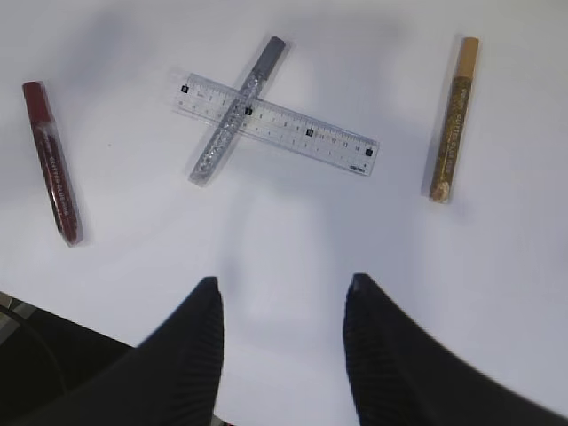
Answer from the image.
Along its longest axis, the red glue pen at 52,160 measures 13.0 centimetres.
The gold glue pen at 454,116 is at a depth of 33.8 centimetres.
